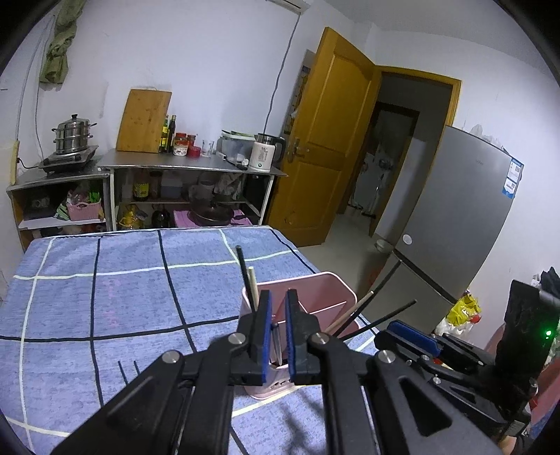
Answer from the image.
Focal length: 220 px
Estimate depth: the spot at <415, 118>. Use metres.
2.15 m
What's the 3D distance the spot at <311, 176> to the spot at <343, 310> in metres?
1.54 m
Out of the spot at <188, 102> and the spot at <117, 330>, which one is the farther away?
The spot at <188, 102>
